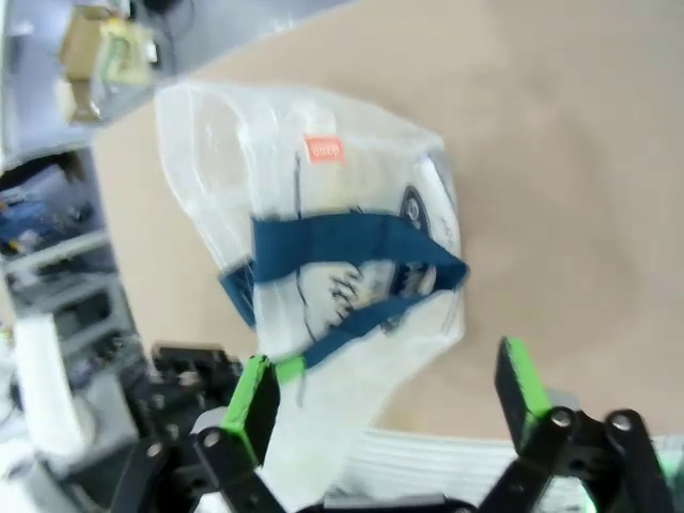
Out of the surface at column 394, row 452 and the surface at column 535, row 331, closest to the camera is the surface at column 535, row 331.
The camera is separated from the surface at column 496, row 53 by 36.2 centimetres.
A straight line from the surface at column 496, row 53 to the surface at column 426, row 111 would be 10.8 centimetres long.
